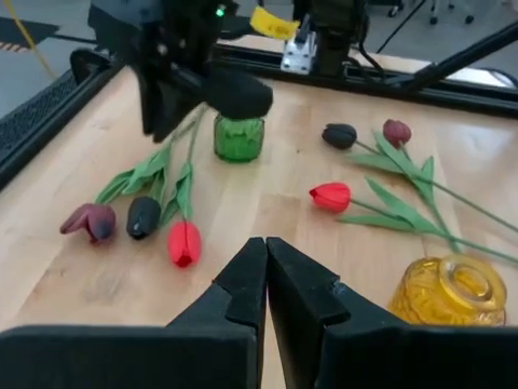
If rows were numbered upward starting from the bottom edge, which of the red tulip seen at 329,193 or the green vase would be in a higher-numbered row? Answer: The green vase.
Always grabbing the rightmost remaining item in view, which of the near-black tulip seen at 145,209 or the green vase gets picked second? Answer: The near-black tulip.
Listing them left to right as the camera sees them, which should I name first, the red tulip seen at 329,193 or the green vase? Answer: The green vase.
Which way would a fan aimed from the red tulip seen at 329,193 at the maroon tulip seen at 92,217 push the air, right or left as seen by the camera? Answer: Left.
